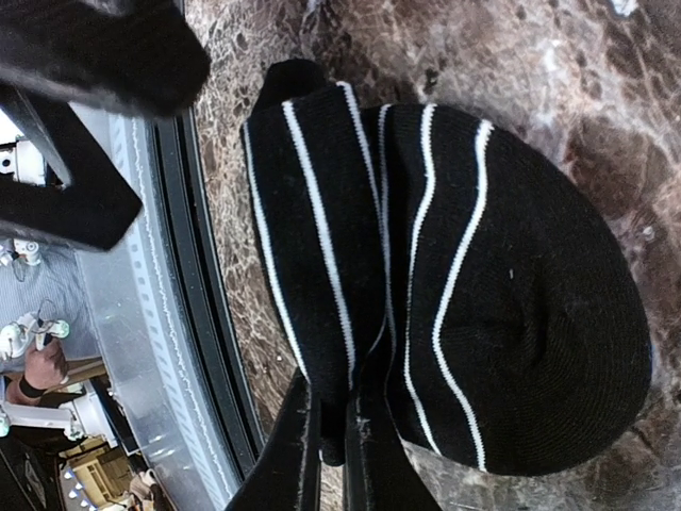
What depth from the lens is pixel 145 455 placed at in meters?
0.48

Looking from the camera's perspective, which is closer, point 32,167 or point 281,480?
point 281,480

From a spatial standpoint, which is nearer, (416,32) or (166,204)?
(416,32)

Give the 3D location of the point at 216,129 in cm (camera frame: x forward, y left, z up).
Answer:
(12.0, 4.0, 4.5)

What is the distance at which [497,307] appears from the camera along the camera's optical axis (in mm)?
60

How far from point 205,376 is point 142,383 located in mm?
174

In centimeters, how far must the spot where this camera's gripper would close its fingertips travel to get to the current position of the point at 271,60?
8.9

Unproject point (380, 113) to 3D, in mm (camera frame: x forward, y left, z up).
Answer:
(68, -10, 28)

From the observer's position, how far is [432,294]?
0.221 feet

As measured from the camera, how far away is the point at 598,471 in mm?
52

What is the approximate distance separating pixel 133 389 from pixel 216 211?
1.072 feet

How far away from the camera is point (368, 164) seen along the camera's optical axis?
6.8 cm

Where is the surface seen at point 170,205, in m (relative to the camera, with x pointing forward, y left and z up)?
(0.161, 0.076, 0.024)

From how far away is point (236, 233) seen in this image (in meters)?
0.12

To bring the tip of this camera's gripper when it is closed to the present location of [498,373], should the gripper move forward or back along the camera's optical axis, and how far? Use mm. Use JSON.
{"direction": "back", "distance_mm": 20}

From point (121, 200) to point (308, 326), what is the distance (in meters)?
0.05

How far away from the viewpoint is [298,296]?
71 mm

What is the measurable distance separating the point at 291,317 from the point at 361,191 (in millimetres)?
28

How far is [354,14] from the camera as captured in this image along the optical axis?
0.07 meters

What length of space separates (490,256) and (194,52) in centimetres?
5.7

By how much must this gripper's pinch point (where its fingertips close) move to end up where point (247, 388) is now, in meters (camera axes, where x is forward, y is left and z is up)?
(0.067, 0.037, -0.027)

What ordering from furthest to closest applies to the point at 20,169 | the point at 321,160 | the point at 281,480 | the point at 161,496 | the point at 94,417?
the point at 94,417 > the point at 20,169 > the point at 161,496 > the point at 321,160 > the point at 281,480

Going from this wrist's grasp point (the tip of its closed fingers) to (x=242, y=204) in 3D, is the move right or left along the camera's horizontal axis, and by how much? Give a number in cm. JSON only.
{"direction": "left", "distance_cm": 3.0}

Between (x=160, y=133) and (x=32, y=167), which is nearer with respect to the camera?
(x=160, y=133)

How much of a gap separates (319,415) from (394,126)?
57 millimetres

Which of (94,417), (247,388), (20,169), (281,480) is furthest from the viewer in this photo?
(94,417)

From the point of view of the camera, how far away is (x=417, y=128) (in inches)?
2.45
